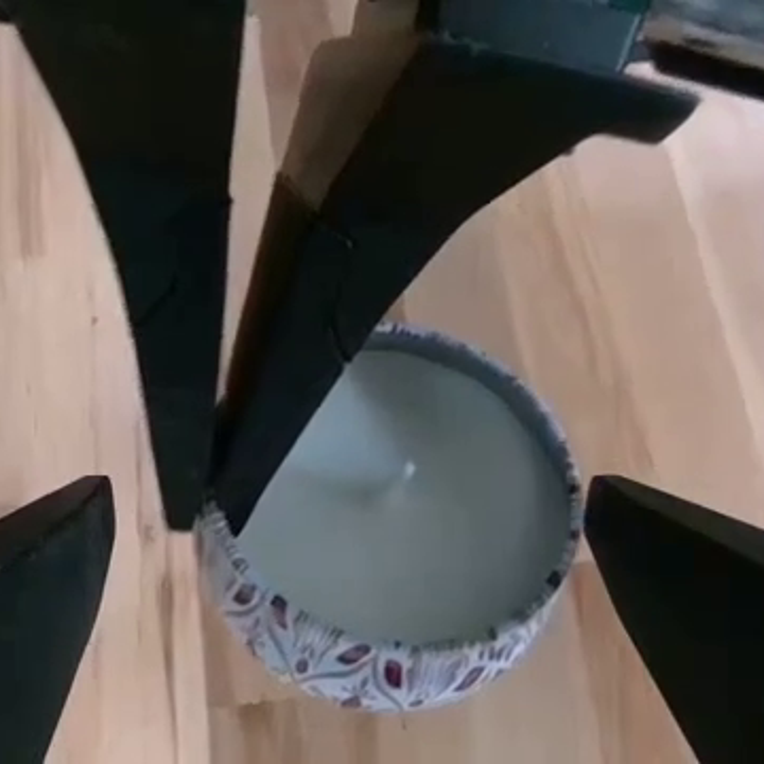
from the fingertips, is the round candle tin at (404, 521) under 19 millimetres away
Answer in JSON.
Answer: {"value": true}
